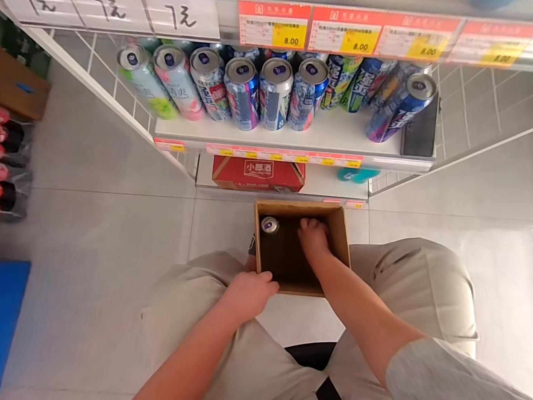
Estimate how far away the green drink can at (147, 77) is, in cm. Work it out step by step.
Edge pixels: (127, 44), (163, 119)
Actual size ≈ 17.8 cm
Apparent size = sqrt((163 - 127)^2 + (119 - 44)^2) = 83 px
Focal length ≈ 230 px
Depth = focal length * actual size / apparent size = 230 * 17.8 / 83 = 49.3 cm
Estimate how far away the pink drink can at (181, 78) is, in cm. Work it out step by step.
Edge pixels: (165, 44), (189, 120)
Actual size ≈ 16.8 cm
Apparent size = sqrt((189 - 165)^2 + (120 - 44)^2) = 80 px
Depth = focal length * actual size / apparent size = 230 * 16.8 / 80 = 48.3 cm
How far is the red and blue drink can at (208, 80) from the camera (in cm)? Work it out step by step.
Edge pixels: (204, 46), (214, 120)
Actual size ≈ 15.8 cm
Apparent size = sqrt((214 - 204)^2 + (120 - 46)^2) = 75 px
Depth = focal length * actual size / apparent size = 230 * 15.8 / 75 = 48.5 cm
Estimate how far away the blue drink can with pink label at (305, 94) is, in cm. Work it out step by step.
Edge pixels: (318, 59), (294, 130)
Actual size ≈ 16.0 cm
Apparent size = sqrt((318 - 294)^2 + (130 - 59)^2) = 75 px
Depth = focal length * actual size / apparent size = 230 * 16.0 / 75 = 49.1 cm
